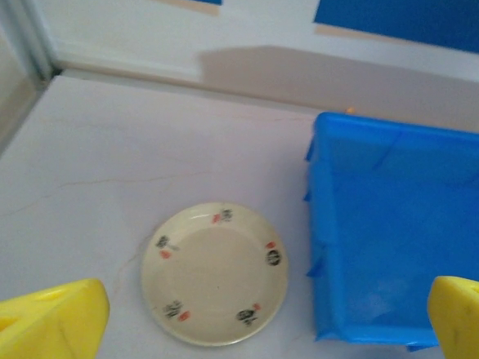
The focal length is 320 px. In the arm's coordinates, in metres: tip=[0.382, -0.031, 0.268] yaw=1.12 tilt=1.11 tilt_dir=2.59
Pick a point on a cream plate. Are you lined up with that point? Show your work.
Cream plate: pixel (214, 273)
Spot straight below the gripper: below the image
Offset right in the image ≈ -0.012 m
Offset up in the image ≈ 0.096 m
Image right, in the arm's axes = (cos(yaw), sin(yaw)) = (cos(1.12), sin(1.12)) = (0.436, 0.900)
Image up, in the arm's axes = (-sin(yaw), cos(yaw)) = (-0.900, 0.436)
Move = offset right × image right + offset up × image up = -0.012 × (0.436, 0.900) + 0.096 × (-0.900, 0.436) = (-0.092, 0.031) m
Goal = tip + move = (0.382, -0.031) + (-0.092, 0.031) = (0.290, 0.000) m
Distance to move = √((-0.092)² + 0.031²) = 0.097 m
Lined up (within 0.02 m)? 0.097 ≥ 0.02, so no
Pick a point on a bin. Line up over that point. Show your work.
Bin: pixel (417, 232)
Spot straight below the gripper: below the image
Offset right in the image ≈ 0.240 m
Offset up in the image ≈ 0.159 m
Image right, in the arm's axes = (cos(yaw), sin(yaw)) = (cos(1.12), sin(1.12)) = (0.436, 0.900)
Image up, in the arm's axes = (-sin(yaw), cos(yaw)) = (-0.900, 0.436)
Move = offset right × image right + offset up × image up = 0.240 × (0.436, 0.900) + 0.159 × (-0.900, 0.436) = (-0.038, 0.285) m
Goal = tip + move = (0.382, -0.031) + (-0.038, 0.285) = (0.344, 0.254) m
Distance to move = √((-0.038)² + 0.285²) = 0.288 m
Lined up before moving (within 0.02 m)? 0.288 ≥ 0.02, so no
